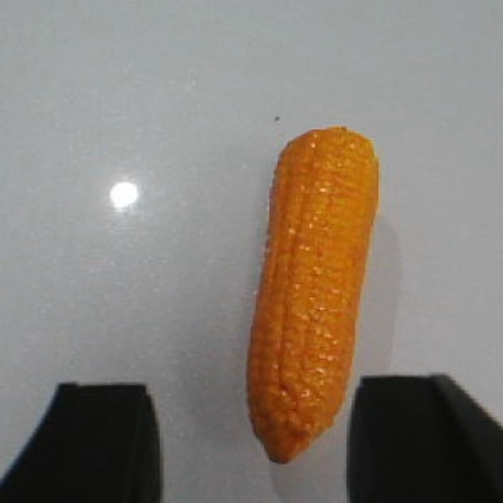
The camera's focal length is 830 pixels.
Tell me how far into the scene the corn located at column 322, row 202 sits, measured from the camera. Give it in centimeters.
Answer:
~32.2 centimeters
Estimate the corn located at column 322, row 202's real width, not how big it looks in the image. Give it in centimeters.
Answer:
~3.7 centimeters
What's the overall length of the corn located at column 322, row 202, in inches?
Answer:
~5.2 inches
